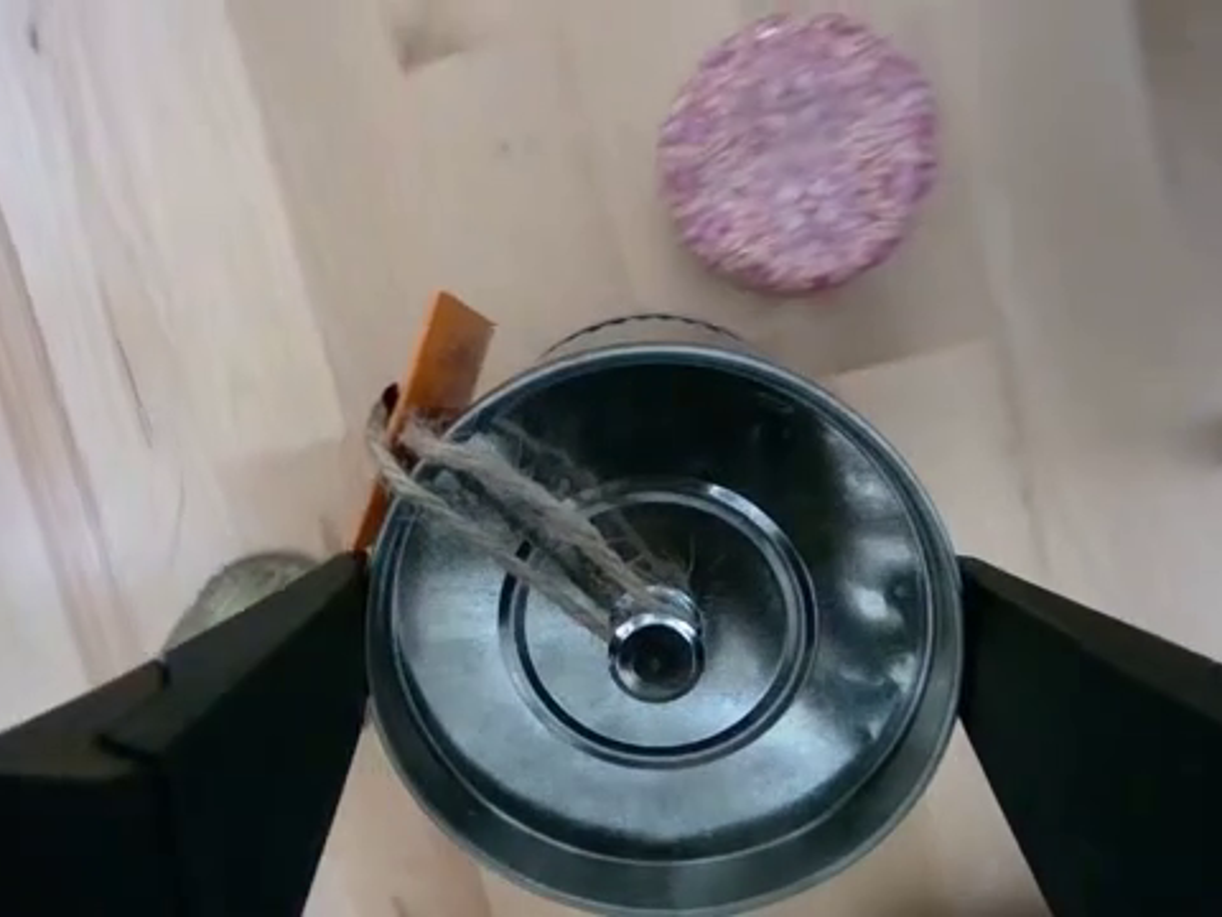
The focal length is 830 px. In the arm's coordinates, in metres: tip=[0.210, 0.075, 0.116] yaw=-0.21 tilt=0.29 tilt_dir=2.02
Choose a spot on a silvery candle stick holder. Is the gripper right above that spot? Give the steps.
Silvery candle stick holder: at (653, 648)
Spot straight below the gripper: (666, 595)
Error right in the picture ≈ 0.000 m
Error up in the picture ≈ -0.003 m
Picture right, in the arm's axes = (cos(yaw), sin(yaw)) = (cos(-0.21), sin(-0.21)) = (0.978, -0.208)
Picture up, in the arm's axes = (-sin(yaw), cos(yaw)) = (0.208, 0.978)
Move = error right × picture right + error up × picture up = 0.000 × (0.978, -0.208) + (-0.003) × (0.208, 0.978) = (-0.001, -0.003) m
Target = tip + move = (0.210, 0.075) + (-0.001, -0.003) = (0.209, 0.072) m
Distance to move = √((-0.001)² + (-0.003)²) = 0.003 m
Lined up (within 0.02 m)? 0.003 < 0.02, so yes
